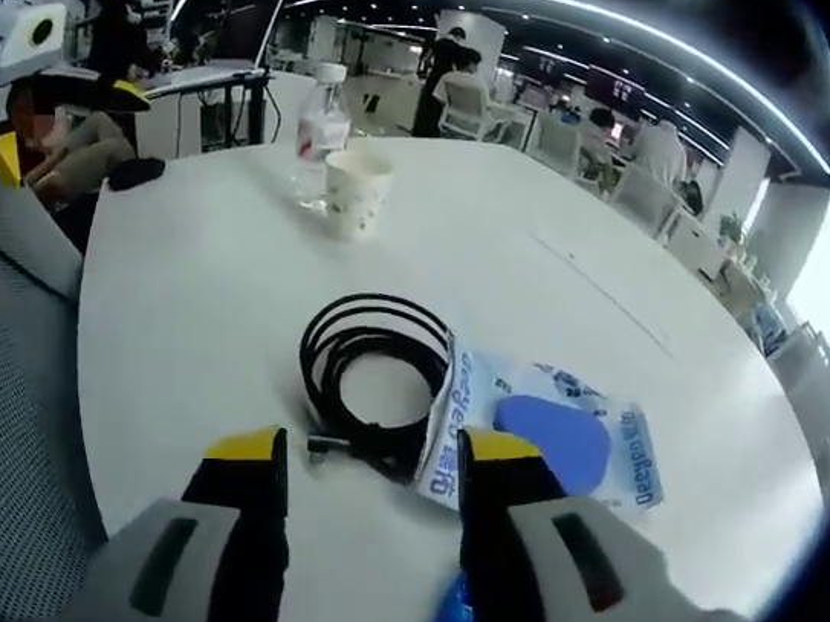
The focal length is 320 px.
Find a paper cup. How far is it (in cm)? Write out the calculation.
Position in the image: (358, 176)
Edge pixels: (327, 194), (387, 194)
Apparent size = 387 - 327 = 60 px
Actual size ~ 6.0 cm
Depth = focal length * actual size / apparent size = 320 * 6.0 / 60 = 32.0 cm
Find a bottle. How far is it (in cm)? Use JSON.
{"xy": [324, 116], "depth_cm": 31.2}
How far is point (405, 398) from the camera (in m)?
0.212
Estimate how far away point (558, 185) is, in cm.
75.1
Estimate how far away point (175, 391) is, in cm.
17.8
